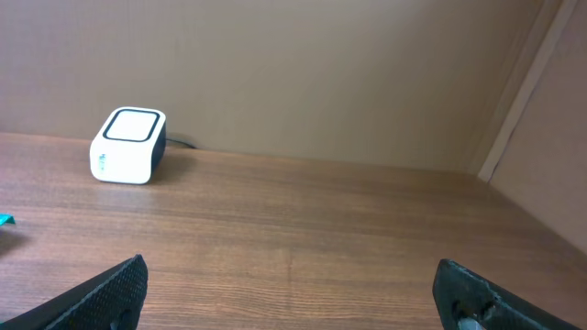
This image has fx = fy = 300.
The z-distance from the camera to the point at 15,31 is 503 mm.
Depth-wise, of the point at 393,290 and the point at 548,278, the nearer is the point at 393,290.
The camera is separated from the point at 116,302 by 78 mm.
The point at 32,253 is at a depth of 319 mm.
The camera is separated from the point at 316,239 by 410 mm.
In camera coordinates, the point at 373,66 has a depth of 586 mm.
